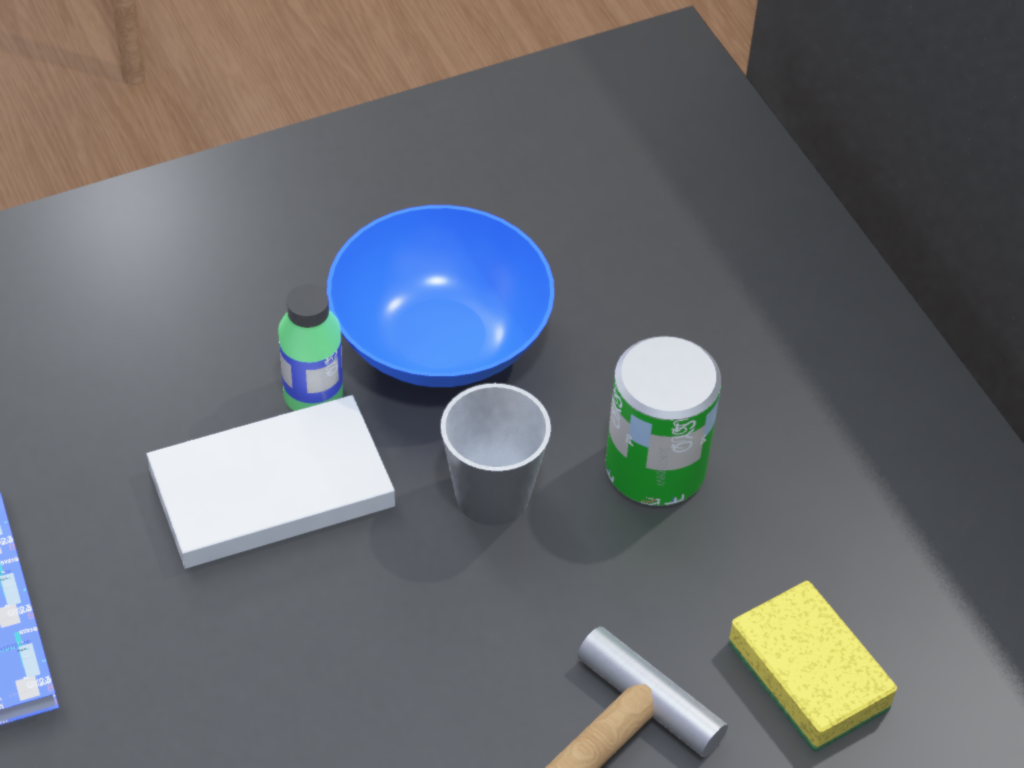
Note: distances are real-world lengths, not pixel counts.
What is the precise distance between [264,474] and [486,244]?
0.265 m

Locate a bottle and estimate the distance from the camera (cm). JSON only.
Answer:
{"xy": [310, 349], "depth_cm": 156.3}

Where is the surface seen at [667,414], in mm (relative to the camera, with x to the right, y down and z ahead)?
(106, 21, 1495)

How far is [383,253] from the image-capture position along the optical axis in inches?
66.18

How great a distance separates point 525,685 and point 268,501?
0.746 feet

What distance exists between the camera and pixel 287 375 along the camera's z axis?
5.234 feet

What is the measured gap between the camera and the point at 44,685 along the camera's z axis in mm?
1449

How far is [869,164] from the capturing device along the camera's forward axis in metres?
1.874

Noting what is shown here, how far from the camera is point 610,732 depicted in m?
1.434

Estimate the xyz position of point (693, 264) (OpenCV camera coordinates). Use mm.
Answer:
(144, -94, 1728)

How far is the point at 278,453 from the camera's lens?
1573 mm

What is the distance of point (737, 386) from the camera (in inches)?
65.02

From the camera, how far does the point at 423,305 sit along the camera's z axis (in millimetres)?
1687

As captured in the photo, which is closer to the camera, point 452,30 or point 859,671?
point 859,671

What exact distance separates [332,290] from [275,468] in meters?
0.149

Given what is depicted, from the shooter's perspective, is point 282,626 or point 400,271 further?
point 400,271

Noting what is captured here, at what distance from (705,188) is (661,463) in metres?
0.331

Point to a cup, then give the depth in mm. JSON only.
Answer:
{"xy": [494, 441], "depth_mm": 1576}

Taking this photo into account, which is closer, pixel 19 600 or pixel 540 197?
pixel 19 600
